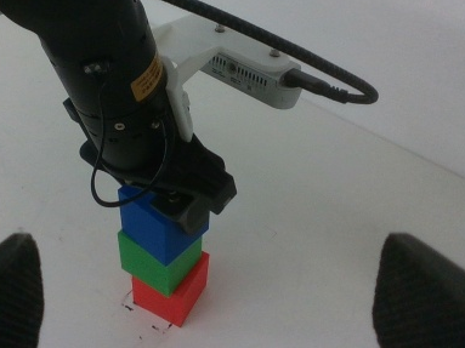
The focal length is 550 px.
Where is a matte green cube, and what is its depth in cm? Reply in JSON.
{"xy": [163, 277], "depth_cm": 43.1}
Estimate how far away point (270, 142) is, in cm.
65.9
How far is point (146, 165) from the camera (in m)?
0.34
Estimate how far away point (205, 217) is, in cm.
39.5
